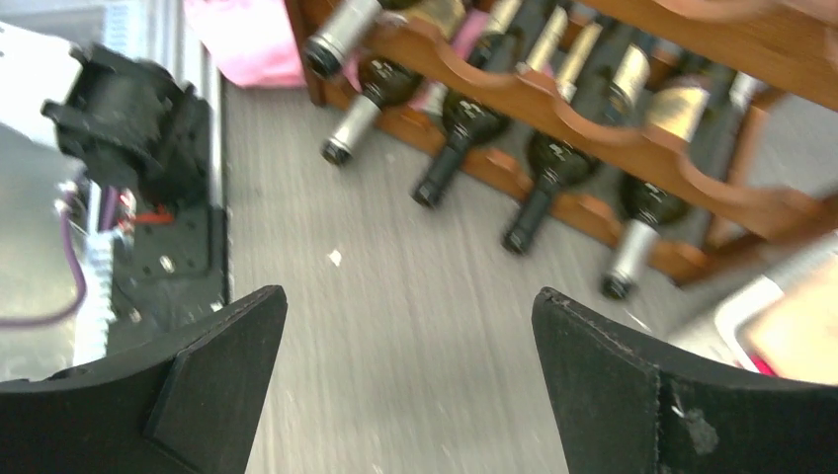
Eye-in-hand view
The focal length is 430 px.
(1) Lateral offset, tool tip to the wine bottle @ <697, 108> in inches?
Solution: 10.2 to the right
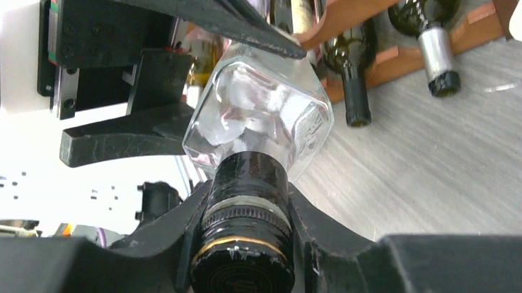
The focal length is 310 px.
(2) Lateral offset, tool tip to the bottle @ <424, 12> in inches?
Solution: 7.5 to the right
